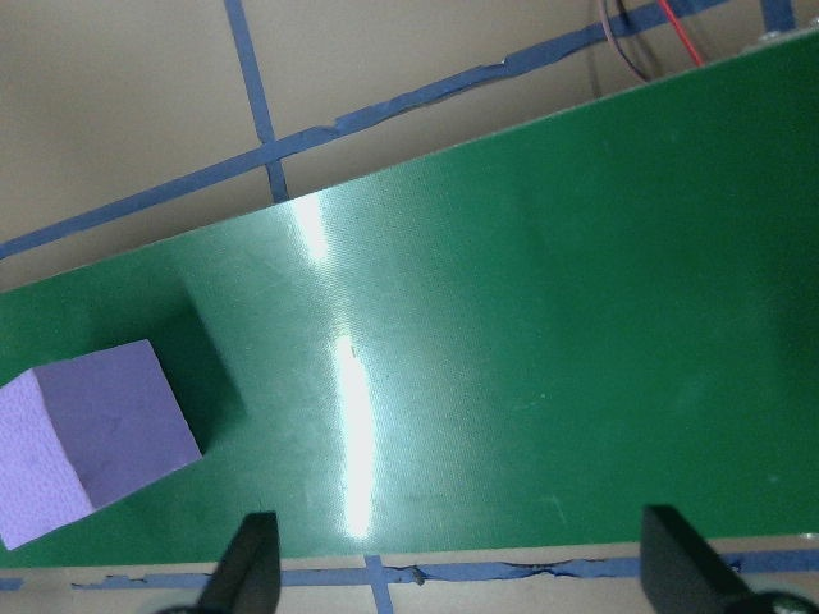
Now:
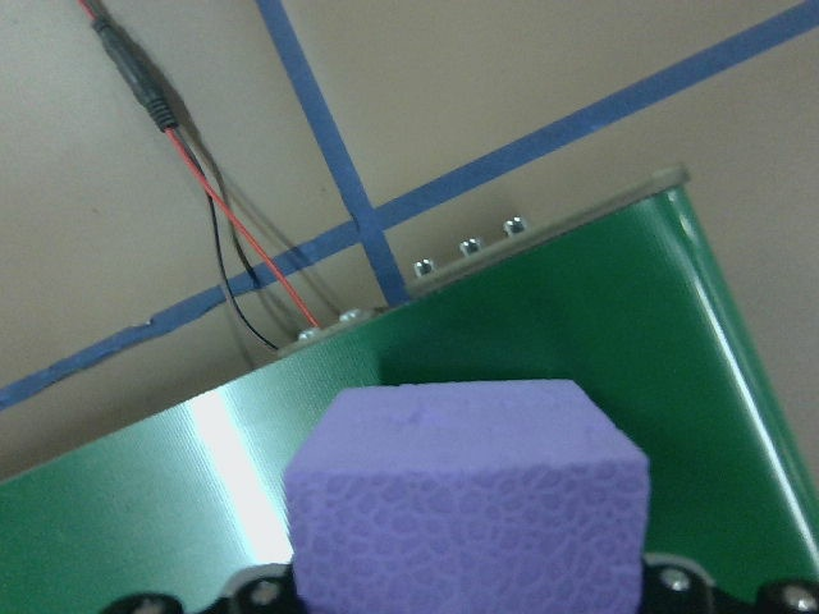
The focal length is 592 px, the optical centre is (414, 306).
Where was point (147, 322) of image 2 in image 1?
[501, 62]
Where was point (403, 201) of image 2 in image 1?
out of view
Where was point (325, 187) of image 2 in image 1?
out of view
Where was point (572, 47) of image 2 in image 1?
out of view
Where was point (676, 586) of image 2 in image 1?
on the gripper
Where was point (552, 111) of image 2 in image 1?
out of view
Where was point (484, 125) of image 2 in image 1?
out of view
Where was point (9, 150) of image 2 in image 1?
out of view
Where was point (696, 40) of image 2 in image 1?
out of view
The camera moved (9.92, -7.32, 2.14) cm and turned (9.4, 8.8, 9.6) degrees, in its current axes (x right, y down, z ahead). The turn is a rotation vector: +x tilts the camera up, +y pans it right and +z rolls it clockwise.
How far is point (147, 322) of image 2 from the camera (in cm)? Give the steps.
Match in image 1: (501, 62)
Lens distortion: small
Without the rotation = (501, 62) rotated by (-9.4, -8.8, -9.6) degrees = (376, 167)
Parallax in x = 376 - 147 = 229 px
Pixels from centre = 376 - 414 = -38 px
Depth = (focal length * move right - pixels from centre * move ahead) / parallax = (592 * 9.92 - (-38) * 2.14) / 229 = (5872.64 - (-81.32)) / 229 = 5953.96 / 229 = 26.0 cm
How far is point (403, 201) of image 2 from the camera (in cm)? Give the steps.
Match in image 1: out of view, so can't triangulate
Depth by eye ≈ 23.7 cm
